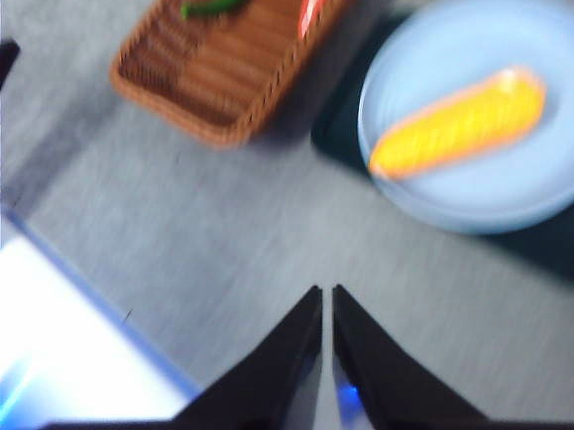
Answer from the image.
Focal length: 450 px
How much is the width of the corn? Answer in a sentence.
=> I'd estimate 49 mm.
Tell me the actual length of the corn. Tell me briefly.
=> Best guess, 142 mm.
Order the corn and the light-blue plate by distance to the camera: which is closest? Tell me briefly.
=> The corn, by the look of it.
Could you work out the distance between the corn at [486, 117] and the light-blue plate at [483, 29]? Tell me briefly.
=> Roughly 114 mm in a straight line.
